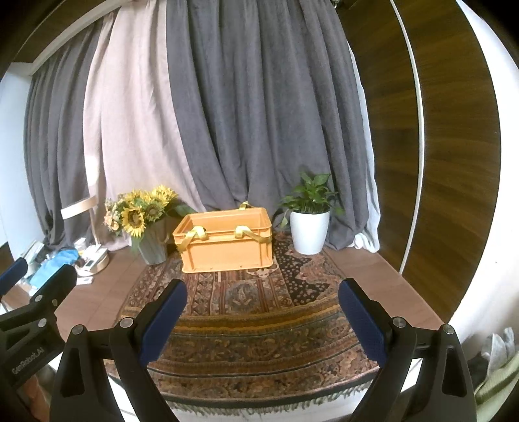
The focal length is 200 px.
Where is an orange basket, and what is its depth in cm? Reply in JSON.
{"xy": [233, 239], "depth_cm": 56.6}
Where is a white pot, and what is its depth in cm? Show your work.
Pixel: (308, 229)
Edges: (291, 233), (326, 233)
Size in pixels = 326 - 291 = 35 px
True size ≈ 12.0 cm
Depth = focal length * true size / size in pixels = 200 * 12.0 / 35 = 68.6 cm
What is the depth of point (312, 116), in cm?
58.8
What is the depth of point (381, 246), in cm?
62.5
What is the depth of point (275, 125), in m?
0.692
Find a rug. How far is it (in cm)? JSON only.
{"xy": [263, 339], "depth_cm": 37.0}
